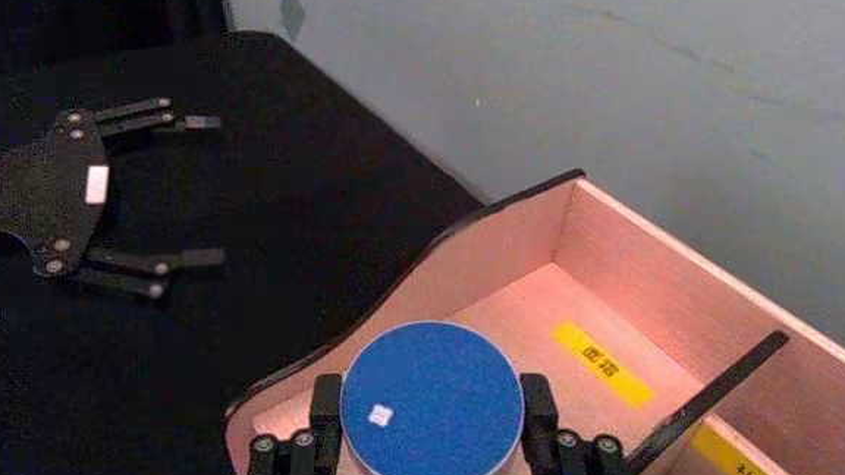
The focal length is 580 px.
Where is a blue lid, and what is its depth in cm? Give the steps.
Position in the image: (433, 405)
Opposite edges: (341, 407), (522, 407)
Apparent size = 522 - 341 = 181 px
True size ≈ 4.7 cm
Distance = focal length × true size / apparent size = 580 × 4.7 / 181 = 15.1 cm
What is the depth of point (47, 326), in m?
0.364
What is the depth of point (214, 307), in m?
0.383
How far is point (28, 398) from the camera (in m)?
0.324
